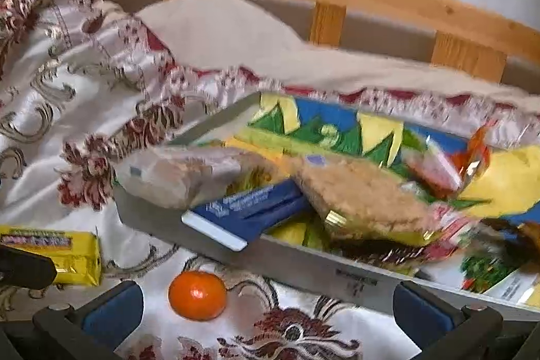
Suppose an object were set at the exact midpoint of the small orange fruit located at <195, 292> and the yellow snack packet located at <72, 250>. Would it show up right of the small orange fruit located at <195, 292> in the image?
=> No
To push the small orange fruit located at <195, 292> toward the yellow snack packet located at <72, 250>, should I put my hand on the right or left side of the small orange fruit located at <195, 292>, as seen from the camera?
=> Right
